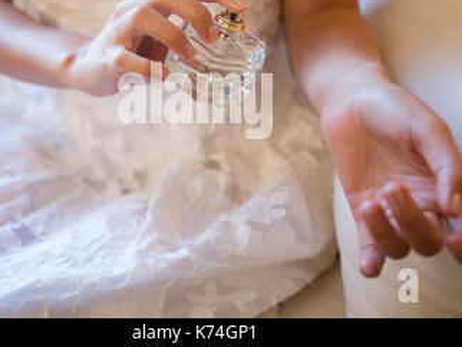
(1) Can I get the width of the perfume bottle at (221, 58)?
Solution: 7.0cm.
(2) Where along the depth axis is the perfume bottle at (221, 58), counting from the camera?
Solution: 59.7cm.
